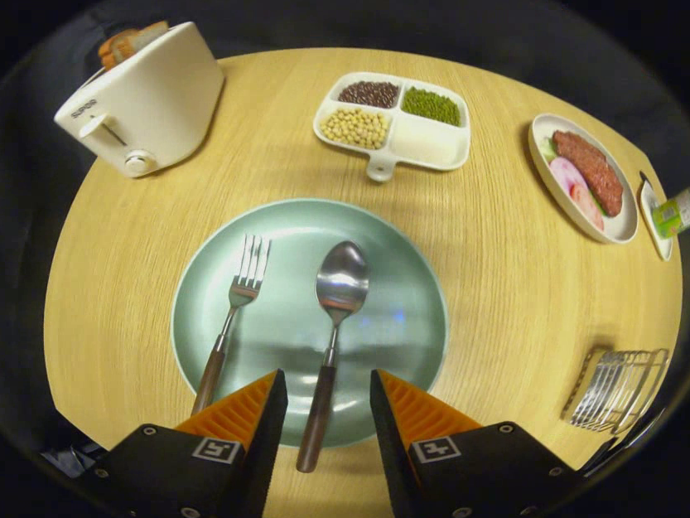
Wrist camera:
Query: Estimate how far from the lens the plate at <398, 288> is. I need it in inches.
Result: Looks like 8.1 inches.
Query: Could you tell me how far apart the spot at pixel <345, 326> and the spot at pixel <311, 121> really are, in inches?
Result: That's roughly 9.9 inches.
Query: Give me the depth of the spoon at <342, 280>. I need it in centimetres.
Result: Depth: 20.9 centimetres.
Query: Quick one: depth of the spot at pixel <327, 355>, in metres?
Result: I'd say 0.195 metres.
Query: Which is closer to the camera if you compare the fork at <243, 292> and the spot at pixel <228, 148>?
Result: The nearer one is the fork at <243, 292>.
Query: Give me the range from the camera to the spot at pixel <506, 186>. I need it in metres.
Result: 0.241 metres.
